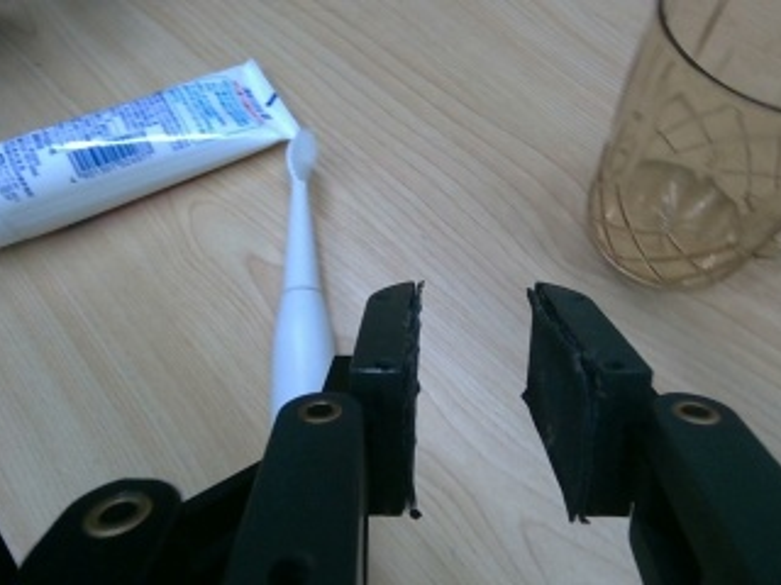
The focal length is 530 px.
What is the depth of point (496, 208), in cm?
24.1
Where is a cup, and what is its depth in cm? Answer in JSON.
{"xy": [777, 142], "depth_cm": 13.5}
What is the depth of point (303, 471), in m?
0.06
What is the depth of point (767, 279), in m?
0.22
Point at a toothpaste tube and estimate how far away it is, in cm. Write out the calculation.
Pixel: (42, 179)
Endpoints: (87, 116), (116, 204)
Apparent span = √((116 − 87)² + (204 − 116)²) = 93 px
Real span ≈ 3.9 cm
Depth = focal length × real span ÷ apparent span = 530 × 3.9 ÷ 93 = 22.2 cm
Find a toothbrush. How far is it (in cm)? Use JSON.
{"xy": [301, 352], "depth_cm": 20.0}
